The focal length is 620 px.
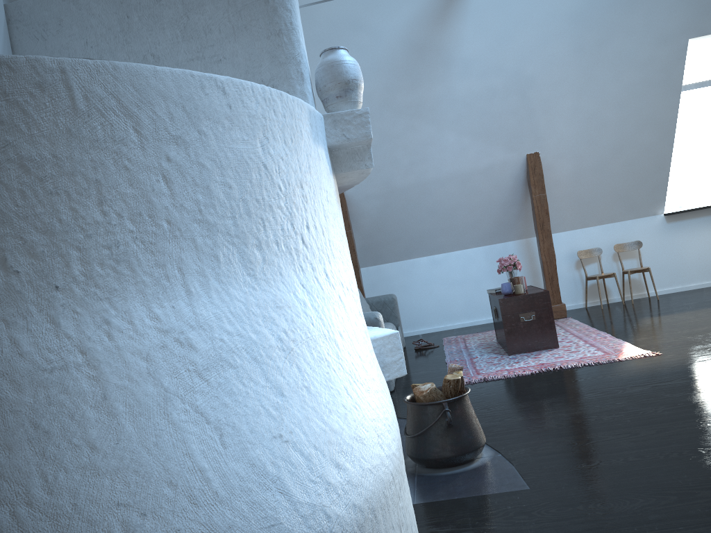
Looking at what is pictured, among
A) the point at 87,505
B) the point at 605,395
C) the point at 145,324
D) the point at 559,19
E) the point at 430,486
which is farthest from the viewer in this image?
the point at 559,19

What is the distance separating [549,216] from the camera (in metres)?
6.89

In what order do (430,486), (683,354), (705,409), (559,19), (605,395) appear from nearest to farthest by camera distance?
(430,486) < (705,409) < (605,395) < (683,354) < (559,19)

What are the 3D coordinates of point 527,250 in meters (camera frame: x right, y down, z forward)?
(2.11, -0.20, 7.57)

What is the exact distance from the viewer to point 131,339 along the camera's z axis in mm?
1435

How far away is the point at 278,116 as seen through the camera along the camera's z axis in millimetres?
2002

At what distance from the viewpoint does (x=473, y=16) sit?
19.0ft

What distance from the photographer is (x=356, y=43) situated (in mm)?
5931

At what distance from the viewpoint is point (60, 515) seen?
3.83 ft

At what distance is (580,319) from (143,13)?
5.45 metres

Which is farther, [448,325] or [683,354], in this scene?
[448,325]

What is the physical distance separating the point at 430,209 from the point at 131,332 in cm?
603

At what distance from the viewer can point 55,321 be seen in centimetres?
139

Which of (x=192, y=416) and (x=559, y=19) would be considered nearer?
(x=192, y=416)

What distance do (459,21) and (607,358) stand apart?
3.39 metres

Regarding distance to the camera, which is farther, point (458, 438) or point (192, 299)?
point (458, 438)

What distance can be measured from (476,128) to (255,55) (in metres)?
4.49

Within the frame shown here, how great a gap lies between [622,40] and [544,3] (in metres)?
0.91

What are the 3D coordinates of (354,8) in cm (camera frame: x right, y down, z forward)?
(-1, -240, 572)

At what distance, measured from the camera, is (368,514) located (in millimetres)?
1479

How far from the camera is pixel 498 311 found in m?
5.41

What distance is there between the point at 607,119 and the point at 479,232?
1905mm

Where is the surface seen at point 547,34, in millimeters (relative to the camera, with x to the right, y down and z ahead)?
(1847, -2234, 5923)
